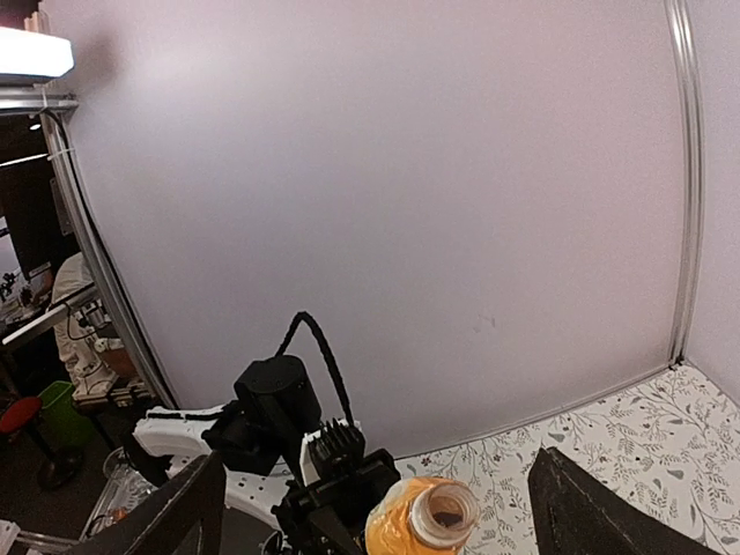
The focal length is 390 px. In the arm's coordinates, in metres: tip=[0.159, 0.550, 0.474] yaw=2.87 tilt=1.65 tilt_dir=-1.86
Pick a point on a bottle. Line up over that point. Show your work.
Bottle: at (424, 515)
Going straight down, the gripper lands: below the image
Offset right in the image ≈ 0.005 m
Offset up in the image ≈ 0.039 m
Image right, in the arm's axes = (cos(yaw), sin(yaw)) = (cos(2.87), sin(2.87)) = (-0.963, 0.268)
Image up, in the arm's axes = (-sin(yaw), cos(yaw)) = (-0.268, -0.963)
Move = offset right * image right + offset up * image up = 0.005 * (-0.963, 0.268) + 0.039 * (-0.268, -0.963) = (-0.015, -0.036) m
New position = tip + move = (0.159, 0.550) + (-0.015, -0.036) = (0.144, 0.514) m
Length of the move = sqrt((-0.015)^2 + (-0.036)^2) = 0.039 m
Lined up before moving (within 0.02 m)? 0.039 >= 0.02, so no
